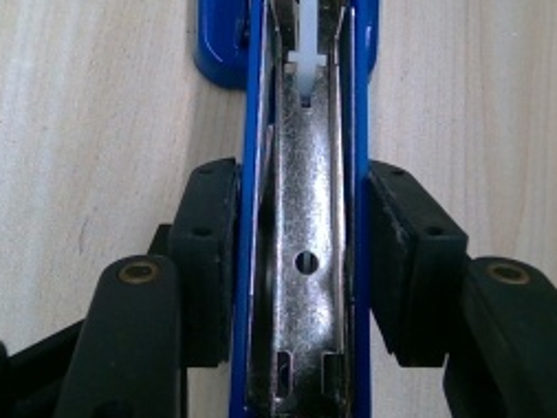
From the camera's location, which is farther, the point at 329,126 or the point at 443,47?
the point at 443,47

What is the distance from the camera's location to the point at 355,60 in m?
0.092

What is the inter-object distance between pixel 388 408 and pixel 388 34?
104 mm

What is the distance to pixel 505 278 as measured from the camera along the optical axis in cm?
7.1

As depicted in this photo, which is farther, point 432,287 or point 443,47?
point 443,47

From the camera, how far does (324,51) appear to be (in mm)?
93

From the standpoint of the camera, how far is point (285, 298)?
0.277 feet

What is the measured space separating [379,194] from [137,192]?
6.5cm

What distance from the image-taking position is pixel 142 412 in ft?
0.161

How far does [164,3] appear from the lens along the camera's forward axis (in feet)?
0.434

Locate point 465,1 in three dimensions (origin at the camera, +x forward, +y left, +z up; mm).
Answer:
(150, -59, 65)

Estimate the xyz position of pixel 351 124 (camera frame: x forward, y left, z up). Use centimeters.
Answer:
(9.1, -1.4, 1.6)

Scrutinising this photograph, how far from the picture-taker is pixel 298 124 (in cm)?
9.1

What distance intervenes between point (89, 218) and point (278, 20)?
66 millimetres

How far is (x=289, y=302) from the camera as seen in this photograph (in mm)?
84

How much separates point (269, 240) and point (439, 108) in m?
0.080

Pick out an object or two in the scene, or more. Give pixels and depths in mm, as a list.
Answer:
- stapler (304, 144): 91 mm
